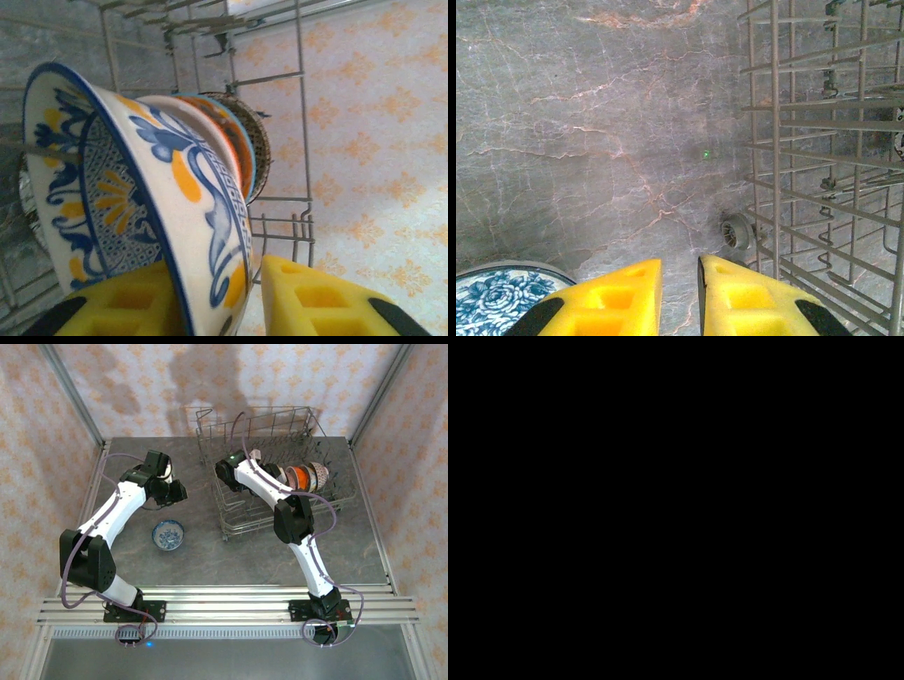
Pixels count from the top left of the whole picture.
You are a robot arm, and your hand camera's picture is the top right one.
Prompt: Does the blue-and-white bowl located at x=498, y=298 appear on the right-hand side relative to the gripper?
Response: Nope

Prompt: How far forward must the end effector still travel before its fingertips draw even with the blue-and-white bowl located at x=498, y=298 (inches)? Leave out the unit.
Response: 2.5

